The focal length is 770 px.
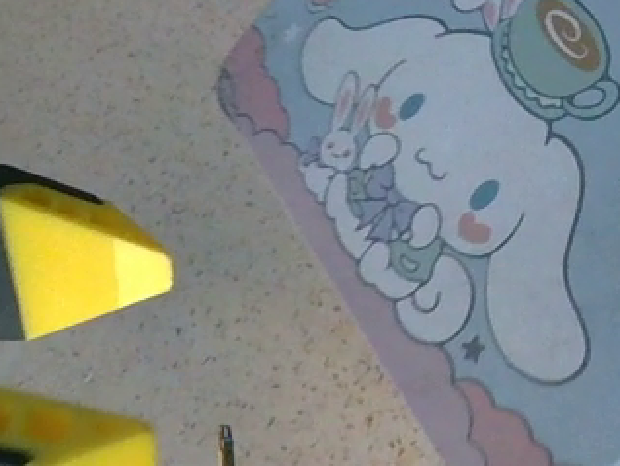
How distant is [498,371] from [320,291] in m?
0.139

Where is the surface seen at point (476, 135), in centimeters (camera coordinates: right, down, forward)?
(4.0, -2.3, 19.3)

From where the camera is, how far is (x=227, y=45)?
15.05 inches

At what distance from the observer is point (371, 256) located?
0.203 metres

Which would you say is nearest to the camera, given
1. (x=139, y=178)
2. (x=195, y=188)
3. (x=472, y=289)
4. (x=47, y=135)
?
(x=472, y=289)

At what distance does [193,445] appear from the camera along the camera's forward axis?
0.327 m

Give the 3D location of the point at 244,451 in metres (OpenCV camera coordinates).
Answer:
(-0.027, 0.091, 0.308)

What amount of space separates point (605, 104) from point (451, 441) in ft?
0.266

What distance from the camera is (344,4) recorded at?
0.763ft

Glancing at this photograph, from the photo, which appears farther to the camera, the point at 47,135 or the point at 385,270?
the point at 47,135

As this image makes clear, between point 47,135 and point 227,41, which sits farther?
point 47,135

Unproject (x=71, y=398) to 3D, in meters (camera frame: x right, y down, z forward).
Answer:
(-0.128, 0.088, 0.391)

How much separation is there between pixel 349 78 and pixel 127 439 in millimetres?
117

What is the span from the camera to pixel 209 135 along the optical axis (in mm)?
374

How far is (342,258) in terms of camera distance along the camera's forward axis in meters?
0.208

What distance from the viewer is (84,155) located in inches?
17.32

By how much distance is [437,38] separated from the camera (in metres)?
0.208

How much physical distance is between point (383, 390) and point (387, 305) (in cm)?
9.0

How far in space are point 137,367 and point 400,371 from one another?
209 mm

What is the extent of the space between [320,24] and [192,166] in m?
0.155

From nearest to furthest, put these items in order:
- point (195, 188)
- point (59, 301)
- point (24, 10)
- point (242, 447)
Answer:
point (59, 301), point (242, 447), point (195, 188), point (24, 10)

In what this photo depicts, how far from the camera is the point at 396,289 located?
19.5 cm

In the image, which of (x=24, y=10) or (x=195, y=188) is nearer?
(x=195, y=188)
